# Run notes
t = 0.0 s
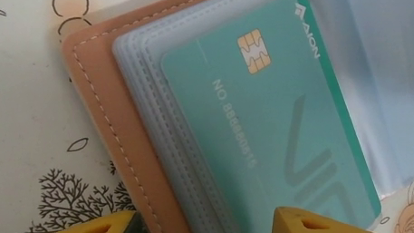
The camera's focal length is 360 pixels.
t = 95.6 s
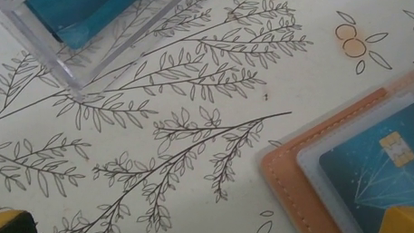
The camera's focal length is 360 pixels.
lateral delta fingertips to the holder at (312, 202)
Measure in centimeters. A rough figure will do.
4 right
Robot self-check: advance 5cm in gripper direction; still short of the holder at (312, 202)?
no
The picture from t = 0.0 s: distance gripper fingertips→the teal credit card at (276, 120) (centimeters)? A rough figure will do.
4
